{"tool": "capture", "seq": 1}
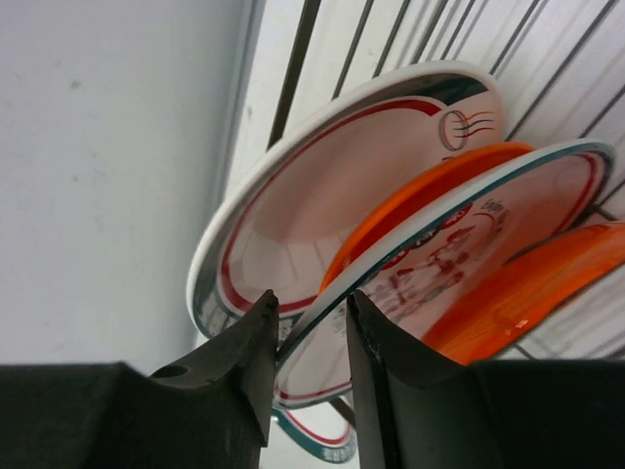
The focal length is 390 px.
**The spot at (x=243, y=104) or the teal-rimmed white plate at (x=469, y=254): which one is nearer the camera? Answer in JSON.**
{"answer": "teal-rimmed white plate at (x=469, y=254)"}

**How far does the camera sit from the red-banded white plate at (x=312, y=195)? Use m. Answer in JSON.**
{"answer_m": 0.196}

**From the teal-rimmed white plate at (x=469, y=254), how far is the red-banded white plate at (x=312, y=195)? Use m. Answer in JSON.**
{"answer_m": 0.092}

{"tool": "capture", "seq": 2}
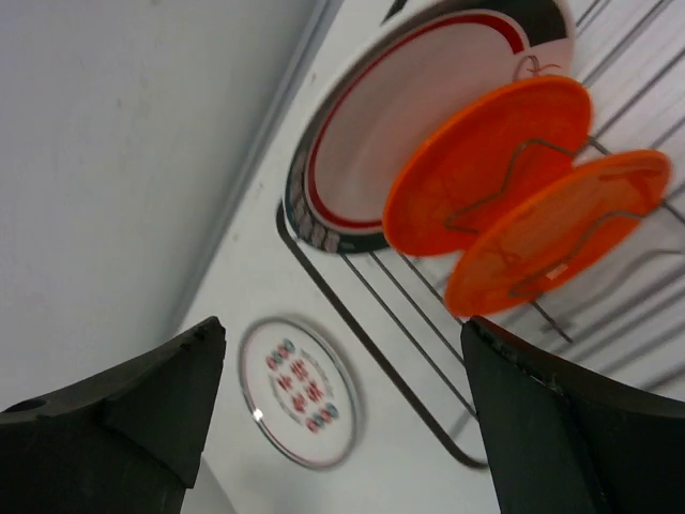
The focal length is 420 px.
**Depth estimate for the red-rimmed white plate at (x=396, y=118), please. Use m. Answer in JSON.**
{"answer_m": 0.227}

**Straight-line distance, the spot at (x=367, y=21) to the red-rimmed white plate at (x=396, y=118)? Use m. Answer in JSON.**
{"answer_m": 0.212}

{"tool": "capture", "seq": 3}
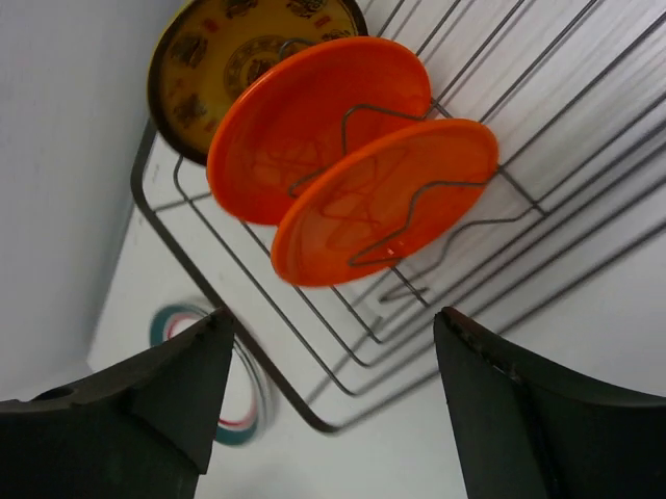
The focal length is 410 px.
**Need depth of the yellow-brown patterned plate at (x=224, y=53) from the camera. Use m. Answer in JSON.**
{"answer_m": 0.244}

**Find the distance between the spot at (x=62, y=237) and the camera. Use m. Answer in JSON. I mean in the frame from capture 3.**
{"answer_m": 0.534}

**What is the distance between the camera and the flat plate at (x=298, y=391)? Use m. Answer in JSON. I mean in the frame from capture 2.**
{"answer_m": 0.534}

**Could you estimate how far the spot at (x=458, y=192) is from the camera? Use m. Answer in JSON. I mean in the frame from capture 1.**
{"answer_m": 0.127}

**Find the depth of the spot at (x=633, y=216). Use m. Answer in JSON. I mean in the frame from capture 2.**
{"answer_m": 0.242}

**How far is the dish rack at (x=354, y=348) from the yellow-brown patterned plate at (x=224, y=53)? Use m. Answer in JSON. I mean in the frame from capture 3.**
{"answer_m": 0.271}

